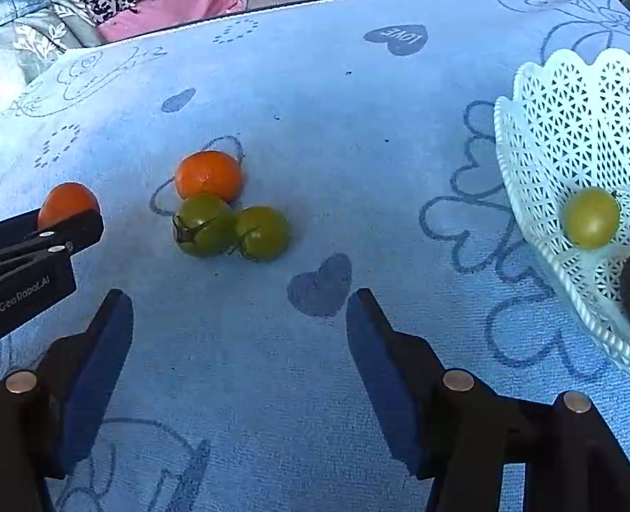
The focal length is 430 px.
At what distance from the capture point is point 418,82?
0.307 metres

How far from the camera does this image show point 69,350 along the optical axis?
0.084 meters

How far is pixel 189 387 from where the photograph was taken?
187mm

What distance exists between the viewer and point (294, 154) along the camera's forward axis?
281mm

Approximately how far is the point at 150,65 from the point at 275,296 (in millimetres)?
359

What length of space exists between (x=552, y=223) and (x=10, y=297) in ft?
0.734

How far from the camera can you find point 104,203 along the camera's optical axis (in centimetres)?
28.4

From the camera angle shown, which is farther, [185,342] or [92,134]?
[92,134]

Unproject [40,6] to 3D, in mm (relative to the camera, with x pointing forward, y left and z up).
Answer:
(884, 768, 703)

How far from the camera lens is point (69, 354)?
0.083 m

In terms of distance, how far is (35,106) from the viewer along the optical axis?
43.1 centimetres

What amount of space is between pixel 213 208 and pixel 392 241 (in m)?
0.095

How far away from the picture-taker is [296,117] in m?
0.309

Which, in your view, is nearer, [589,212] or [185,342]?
[589,212]

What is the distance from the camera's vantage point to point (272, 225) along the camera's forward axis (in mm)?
214

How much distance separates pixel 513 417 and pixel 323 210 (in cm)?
18.0

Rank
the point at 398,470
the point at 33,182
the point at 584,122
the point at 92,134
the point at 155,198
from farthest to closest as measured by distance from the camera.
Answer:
the point at 92,134 → the point at 33,182 → the point at 155,198 → the point at 584,122 → the point at 398,470

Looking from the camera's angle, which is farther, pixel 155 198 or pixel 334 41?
pixel 334 41

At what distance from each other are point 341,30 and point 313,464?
15.67 inches

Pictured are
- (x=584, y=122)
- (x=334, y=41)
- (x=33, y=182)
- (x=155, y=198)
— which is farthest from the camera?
(x=334, y=41)

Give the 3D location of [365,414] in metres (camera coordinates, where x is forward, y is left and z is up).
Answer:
(0.167, -0.022, -0.065)

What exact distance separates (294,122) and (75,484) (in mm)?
272

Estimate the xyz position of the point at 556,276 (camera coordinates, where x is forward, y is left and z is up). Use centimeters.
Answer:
(11.1, -7.1, -0.8)
